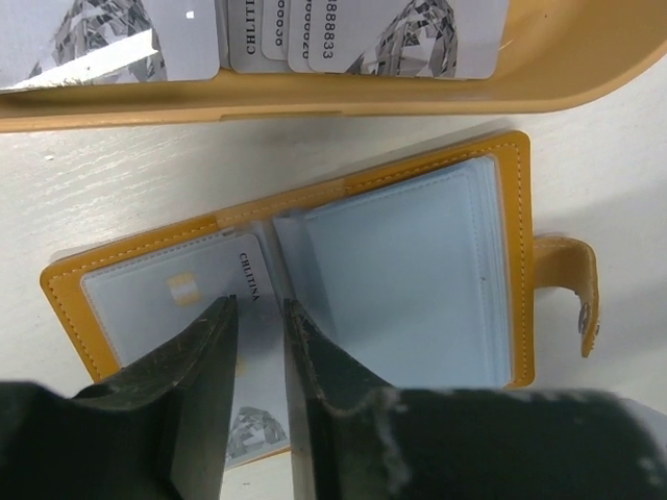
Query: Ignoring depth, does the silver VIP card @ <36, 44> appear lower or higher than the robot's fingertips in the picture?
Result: Higher
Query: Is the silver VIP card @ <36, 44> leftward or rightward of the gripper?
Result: Left
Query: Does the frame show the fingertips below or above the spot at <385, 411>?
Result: Above
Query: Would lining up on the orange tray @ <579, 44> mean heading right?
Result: Yes
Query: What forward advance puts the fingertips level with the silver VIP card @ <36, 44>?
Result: 1.4 cm
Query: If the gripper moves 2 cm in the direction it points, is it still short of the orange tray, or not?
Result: Yes
